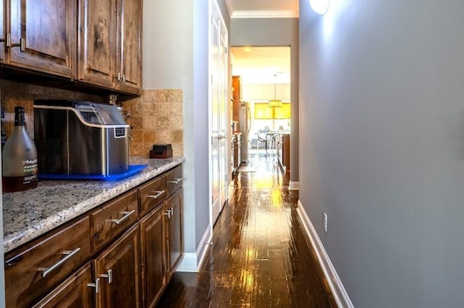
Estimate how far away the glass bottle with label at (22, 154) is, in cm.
105.7
